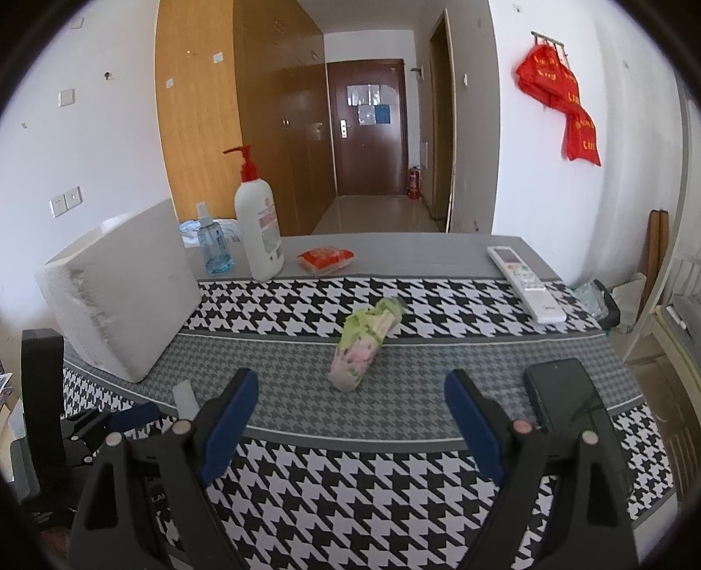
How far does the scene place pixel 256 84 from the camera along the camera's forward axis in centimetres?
114.8

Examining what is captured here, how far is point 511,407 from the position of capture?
186 mm

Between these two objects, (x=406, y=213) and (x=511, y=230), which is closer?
(x=511, y=230)

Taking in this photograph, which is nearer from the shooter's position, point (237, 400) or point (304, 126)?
point (237, 400)

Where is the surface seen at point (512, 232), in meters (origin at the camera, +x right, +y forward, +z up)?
(0.823, 1.164, 0.340)

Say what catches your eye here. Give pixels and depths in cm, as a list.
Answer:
- dark phone (565, 399): 16.5 cm
- strip (184, 397): 20.8 cm
- small blue spray bottle (213, 250): 39.8 cm
- orange packet (327, 259): 37.4 cm
- white pump bottle (259, 228): 34.2 cm
- white remote (526, 281): 30.5 cm

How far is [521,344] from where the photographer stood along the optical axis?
24.3 centimetres

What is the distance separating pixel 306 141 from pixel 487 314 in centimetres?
248.9

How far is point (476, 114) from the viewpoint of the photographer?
3.699 ft

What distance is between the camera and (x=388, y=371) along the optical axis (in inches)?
9.32

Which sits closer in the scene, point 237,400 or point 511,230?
point 237,400

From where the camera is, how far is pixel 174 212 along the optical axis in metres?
0.28

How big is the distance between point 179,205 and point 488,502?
187.9 centimetres

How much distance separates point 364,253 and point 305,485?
1.153 feet

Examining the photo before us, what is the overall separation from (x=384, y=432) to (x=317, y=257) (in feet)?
0.88

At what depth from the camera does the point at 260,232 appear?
1.135ft

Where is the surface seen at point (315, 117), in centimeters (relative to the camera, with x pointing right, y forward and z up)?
(-38.6, 242.7, 196.9)

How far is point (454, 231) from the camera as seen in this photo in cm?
187.6
